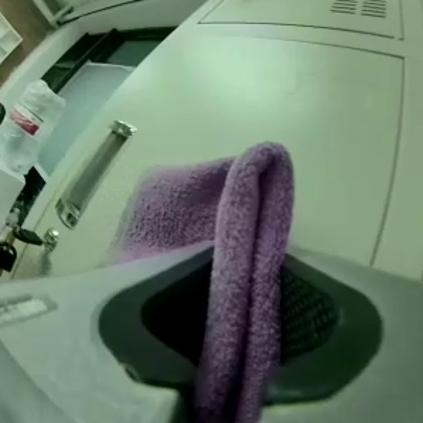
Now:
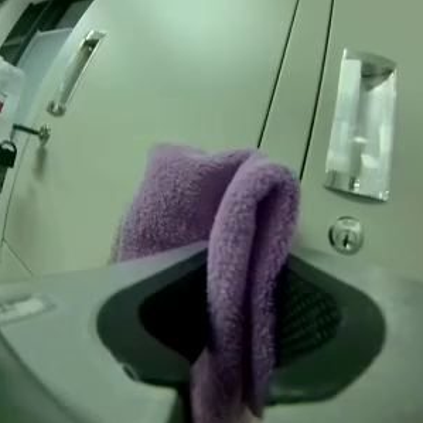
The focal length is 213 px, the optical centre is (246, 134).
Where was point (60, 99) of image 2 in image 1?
[73, 202]
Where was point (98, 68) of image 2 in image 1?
[121, 181]
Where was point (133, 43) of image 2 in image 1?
[169, 159]
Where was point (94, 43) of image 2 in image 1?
[122, 137]
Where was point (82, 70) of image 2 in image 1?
[103, 173]
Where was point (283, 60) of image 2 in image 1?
[380, 249]
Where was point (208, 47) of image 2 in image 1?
hidden
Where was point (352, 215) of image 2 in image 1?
out of view
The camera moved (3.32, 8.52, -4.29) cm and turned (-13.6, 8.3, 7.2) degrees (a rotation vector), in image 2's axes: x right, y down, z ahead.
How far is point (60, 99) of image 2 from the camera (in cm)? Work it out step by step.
Same point in image 1: (73, 202)
Lens distortion: too large to triangulate
Depth by eye: about 19.1 cm
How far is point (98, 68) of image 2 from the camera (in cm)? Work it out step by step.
Same point in image 1: (121, 181)
Lens distortion: too large to triangulate
Depth by eye: about 19.4 cm
